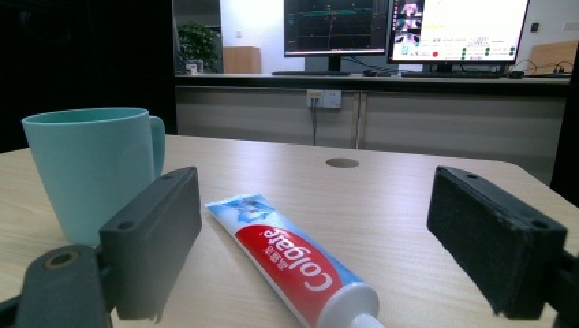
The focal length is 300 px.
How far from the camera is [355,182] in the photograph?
0.363m

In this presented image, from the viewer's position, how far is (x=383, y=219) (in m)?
0.276

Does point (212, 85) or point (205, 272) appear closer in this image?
point (205, 272)

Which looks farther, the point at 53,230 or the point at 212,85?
the point at 212,85

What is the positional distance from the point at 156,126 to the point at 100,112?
0.049m

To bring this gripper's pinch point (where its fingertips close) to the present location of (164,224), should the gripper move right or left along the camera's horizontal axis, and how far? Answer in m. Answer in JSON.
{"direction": "left", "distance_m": 0.039}

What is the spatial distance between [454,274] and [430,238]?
0.044 meters

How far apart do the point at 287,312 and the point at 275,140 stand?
4.647ft

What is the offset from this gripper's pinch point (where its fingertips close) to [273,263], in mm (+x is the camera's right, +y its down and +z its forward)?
(-18, 50, 64)

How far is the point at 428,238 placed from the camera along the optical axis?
0.244 meters

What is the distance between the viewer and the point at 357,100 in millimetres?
1388

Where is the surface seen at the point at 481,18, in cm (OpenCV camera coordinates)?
(89.2, -67.5, 135.7)

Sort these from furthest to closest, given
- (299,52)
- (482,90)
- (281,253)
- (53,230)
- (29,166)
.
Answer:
(299,52) > (482,90) > (29,166) > (53,230) > (281,253)

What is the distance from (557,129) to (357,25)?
1.038 meters

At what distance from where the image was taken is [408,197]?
0.322 metres

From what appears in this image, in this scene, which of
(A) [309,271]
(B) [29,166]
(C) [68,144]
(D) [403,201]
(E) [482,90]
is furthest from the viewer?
(E) [482,90]

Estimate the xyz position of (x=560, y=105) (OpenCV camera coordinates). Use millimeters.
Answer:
(1070, -231, 1157)

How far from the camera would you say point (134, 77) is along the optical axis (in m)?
1.396

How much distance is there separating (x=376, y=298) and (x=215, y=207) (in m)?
0.171

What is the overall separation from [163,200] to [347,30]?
1.782 meters

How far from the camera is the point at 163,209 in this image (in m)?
0.071

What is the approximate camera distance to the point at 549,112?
1175mm

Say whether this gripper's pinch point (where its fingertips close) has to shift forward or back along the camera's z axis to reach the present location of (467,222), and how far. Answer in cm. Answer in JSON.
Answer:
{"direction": "back", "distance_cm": 3.4}

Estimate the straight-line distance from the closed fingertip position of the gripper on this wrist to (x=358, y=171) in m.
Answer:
0.303

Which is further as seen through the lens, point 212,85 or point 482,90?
point 212,85

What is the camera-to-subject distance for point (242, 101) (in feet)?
5.105

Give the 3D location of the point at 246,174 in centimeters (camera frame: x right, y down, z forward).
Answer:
(-5.5, 1.3, 39.4)
